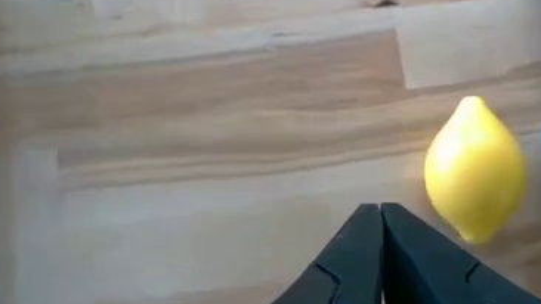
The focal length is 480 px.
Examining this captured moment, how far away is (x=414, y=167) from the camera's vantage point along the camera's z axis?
22.6 centimetres

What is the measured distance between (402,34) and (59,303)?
20.3cm

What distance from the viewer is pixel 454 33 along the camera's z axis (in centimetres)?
23.6

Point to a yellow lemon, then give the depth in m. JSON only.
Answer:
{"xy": [475, 167], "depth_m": 0.189}

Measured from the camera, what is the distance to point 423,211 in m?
0.222

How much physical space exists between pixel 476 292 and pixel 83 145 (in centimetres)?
21.1

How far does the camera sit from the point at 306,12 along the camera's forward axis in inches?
9.55

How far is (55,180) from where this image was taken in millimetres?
236

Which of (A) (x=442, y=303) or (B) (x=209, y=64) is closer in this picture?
(A) (x=442, y=303)

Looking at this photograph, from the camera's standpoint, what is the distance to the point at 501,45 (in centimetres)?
23.3

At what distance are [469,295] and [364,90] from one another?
7.11 inches

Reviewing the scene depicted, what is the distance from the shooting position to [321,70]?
9.34 inches

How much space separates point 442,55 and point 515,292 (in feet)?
0.634

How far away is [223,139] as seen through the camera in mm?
234

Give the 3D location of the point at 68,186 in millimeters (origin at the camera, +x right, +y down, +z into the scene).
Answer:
(-91, 16, 235)

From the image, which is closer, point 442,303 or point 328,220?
point 442,303

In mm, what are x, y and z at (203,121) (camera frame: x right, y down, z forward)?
(-31, -15, 236)
